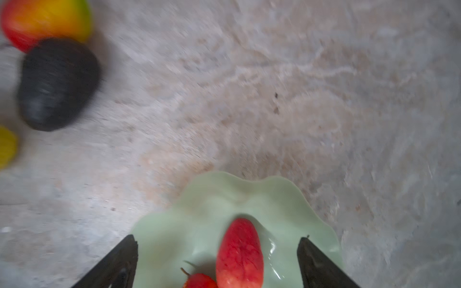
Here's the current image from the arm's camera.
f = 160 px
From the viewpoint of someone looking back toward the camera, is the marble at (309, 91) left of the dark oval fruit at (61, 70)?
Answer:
Yes
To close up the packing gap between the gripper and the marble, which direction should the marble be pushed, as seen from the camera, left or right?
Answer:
Left
